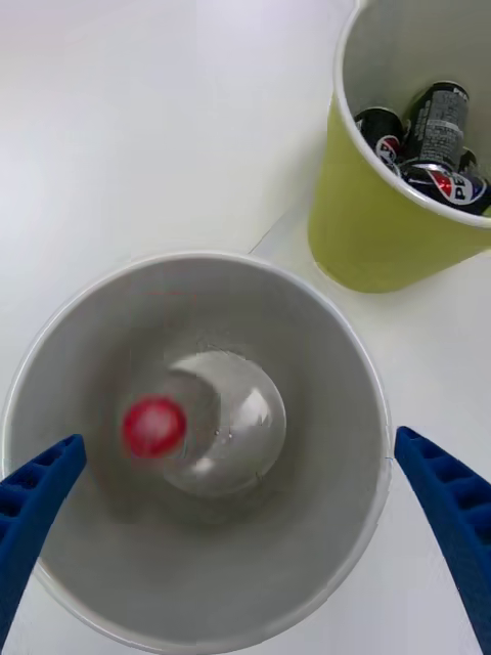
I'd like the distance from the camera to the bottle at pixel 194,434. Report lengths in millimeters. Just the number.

388

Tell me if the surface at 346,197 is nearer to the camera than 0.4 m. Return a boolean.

True

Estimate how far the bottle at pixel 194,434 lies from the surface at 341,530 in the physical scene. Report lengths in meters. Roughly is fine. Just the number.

0.20

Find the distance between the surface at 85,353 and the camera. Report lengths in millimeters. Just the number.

260

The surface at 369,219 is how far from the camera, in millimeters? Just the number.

295

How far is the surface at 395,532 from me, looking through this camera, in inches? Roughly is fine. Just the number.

16

